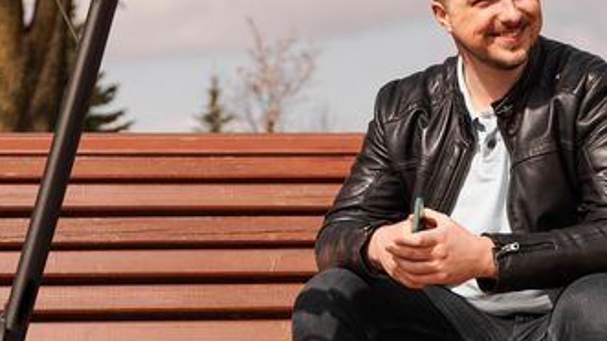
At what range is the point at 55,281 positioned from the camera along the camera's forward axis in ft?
16.1

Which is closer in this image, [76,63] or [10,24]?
[76,63]

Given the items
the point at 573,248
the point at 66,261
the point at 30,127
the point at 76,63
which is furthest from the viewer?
the point at 30,127

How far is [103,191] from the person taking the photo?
4.98 m

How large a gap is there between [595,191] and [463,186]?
0.29 m

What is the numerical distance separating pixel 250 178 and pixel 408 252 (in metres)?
1.44

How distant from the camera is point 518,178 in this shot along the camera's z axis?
13.1ft

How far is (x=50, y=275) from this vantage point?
4898 mm

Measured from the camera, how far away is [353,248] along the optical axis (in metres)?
3.91

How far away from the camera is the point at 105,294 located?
16.0 feet

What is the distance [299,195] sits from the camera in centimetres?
497

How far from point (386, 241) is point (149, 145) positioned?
1.45m

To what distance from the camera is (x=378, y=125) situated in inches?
167

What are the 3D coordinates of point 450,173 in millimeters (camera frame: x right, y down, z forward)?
(299, 6, 4072)

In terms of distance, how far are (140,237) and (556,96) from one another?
53.2 inches

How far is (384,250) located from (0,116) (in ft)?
20.0

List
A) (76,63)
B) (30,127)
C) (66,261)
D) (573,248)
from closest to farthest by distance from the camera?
(76,63) → (573,248) → (66,261) → (30,127)

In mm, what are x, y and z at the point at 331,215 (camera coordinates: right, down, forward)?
(58, 94, 4199)

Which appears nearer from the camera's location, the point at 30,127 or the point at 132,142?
the point at 132,142

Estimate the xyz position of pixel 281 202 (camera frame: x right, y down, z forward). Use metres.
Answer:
(-0.05, 0.08, 4.97)

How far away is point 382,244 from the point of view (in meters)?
3.76

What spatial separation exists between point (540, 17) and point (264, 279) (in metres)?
1.24

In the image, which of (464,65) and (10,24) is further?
(10,24)
